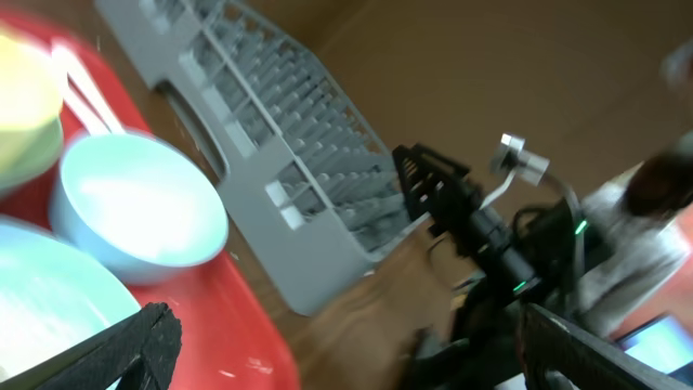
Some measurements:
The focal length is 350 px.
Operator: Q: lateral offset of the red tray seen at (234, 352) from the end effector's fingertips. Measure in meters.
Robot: Left by 0.088 meters
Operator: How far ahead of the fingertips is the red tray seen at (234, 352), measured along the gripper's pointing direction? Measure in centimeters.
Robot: About 12.2 centimeters
